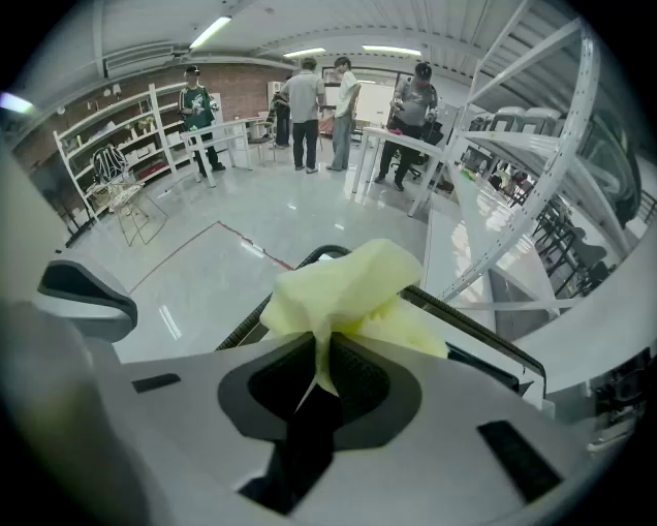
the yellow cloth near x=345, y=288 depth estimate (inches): 4
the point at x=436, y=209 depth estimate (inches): 60
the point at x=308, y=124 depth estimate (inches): 64
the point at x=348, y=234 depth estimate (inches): 52
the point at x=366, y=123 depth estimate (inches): 138
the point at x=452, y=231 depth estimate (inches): 50
